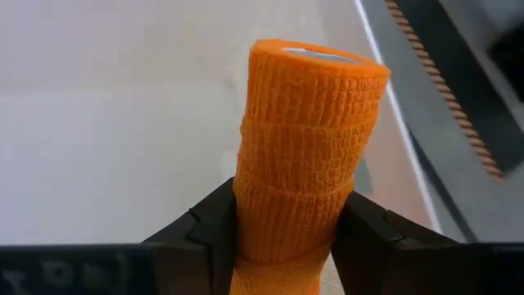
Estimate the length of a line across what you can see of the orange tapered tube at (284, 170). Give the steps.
Physical size ≈ 3.7 cm
Edge pixels: (237, 164), (353, 179)
Size in pixels = √((353 - 237)² + (179 - 164)²) = 117 px
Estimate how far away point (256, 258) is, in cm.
8.8
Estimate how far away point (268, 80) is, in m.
0.069
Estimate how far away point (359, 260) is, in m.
0.074
